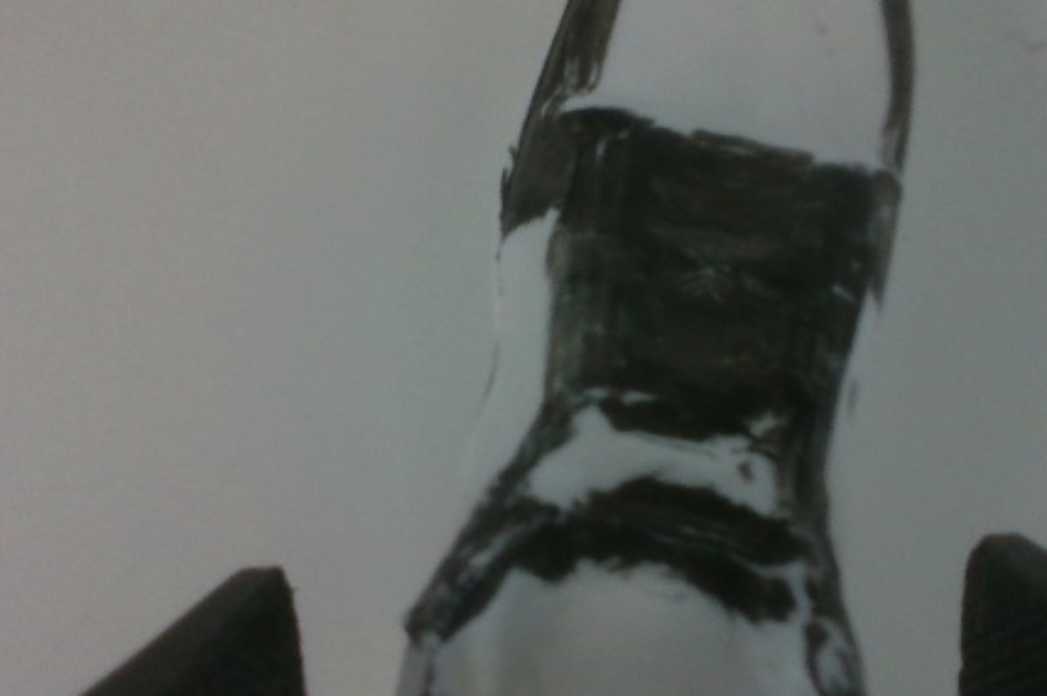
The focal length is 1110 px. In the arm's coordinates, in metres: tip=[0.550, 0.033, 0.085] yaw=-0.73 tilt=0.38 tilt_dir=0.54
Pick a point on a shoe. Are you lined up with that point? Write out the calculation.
Shoe: at (682, 373)
Where the gripper would land: (645, 637)
Gap right in the image ≈ 0.006 m
Gap up in the image ≈ 0.028 m
Image right, in the arm's axes = (cos(yaw), sin(yaw)) = (cos(-0.73), sin(-0.73)) = (0.745, -0.667)
Image up, in the arm's axes = (-sin(yaw), cos(yaw)) = (0.667, 0.745)
Move = gap right · image right + gap up · image up = 0.006 · (0.745, -0.667) + 0.028 · (0.667, 0.745) = (0.023, 0.017) m
New position = tip + move = (0.550, 0.033) + (0.023, 0.017) = (0.573, 0.050) m
Length of the move = √(0.023² + 0.017²) = 0.029 m
Lined up (within 0.02 m)? 0.029 ≥ 0.02, so no
